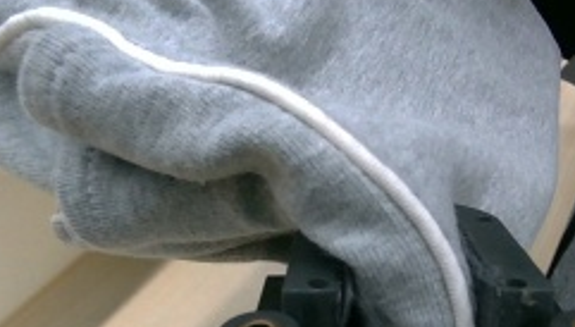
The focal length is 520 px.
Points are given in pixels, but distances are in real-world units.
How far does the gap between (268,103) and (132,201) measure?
0.03 meters

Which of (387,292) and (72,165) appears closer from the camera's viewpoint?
(387,292)

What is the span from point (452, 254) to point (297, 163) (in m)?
0.03

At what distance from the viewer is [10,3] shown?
0.367 ft

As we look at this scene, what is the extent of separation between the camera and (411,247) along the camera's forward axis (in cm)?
7.9

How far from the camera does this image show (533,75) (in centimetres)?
15.6

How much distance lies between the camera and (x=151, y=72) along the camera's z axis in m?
0.09

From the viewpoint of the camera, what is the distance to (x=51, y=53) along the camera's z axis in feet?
0.31

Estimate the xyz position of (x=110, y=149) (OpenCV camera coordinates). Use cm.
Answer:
(-3.1, -0.2, 9.6)

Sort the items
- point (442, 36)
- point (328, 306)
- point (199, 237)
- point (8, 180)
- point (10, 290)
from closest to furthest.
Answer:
point (328, 306) < point (199, 237) < point (442, 36) < point (8, 180) < point (10, 290)

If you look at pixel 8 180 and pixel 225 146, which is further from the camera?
pixel 8 180

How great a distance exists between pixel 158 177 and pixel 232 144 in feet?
0.07

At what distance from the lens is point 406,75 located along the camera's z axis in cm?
11.8

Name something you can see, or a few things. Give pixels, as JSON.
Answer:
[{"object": "grey shorts", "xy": [325, 103]}]

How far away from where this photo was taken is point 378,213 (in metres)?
0.08

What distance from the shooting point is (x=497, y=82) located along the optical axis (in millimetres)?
141

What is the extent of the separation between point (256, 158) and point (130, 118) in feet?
0.07

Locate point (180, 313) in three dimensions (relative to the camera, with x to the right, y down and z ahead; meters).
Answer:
(-0.056, 0.080, 0.278)
